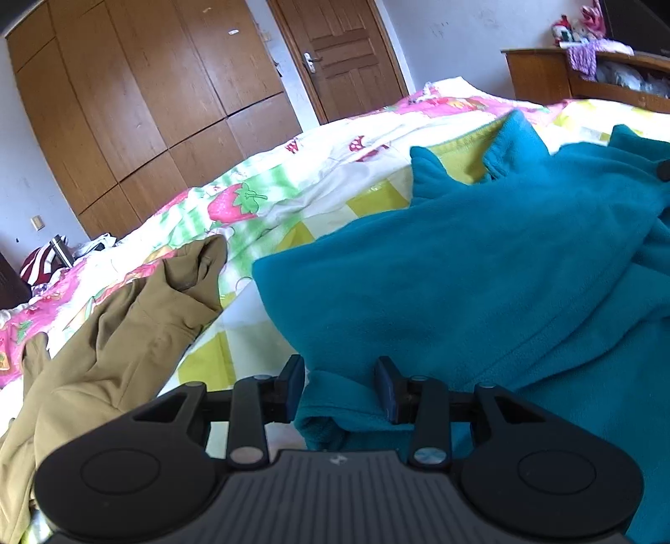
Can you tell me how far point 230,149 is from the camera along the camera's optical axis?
5.816 ft

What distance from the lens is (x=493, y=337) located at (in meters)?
0.14

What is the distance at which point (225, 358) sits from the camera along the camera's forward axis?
0.752 feet

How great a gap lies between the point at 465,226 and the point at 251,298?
0.638 feet

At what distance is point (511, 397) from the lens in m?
0.08

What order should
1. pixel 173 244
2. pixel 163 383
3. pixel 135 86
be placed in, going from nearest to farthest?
pixel 163 383 → pixel 173 244 → pixel 135 86

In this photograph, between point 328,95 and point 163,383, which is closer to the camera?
point 163,383

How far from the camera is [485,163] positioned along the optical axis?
27.0 cm

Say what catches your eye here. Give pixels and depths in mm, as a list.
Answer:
- teal fleece garment (481, 285): 172 mm
- wooden shelf (539, 75): 858 mm
- crumpled khaki garment (125, 334): 268 mm
- door (339, 50): 2046 mm
- wooden wardrobe (137, 105): 1391 mm

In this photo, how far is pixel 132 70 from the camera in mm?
1250

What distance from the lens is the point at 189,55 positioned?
4.409ft

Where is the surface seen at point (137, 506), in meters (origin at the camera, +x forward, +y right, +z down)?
(0.038, -0.037, 0.040)

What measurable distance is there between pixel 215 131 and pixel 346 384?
2015 millimetres

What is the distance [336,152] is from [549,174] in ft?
1.43

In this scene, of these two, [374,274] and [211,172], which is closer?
[374,274]

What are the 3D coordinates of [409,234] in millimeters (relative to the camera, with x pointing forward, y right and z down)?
(227, 54, -43)

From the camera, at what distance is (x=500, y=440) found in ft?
0.20

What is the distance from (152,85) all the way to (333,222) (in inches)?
77.34
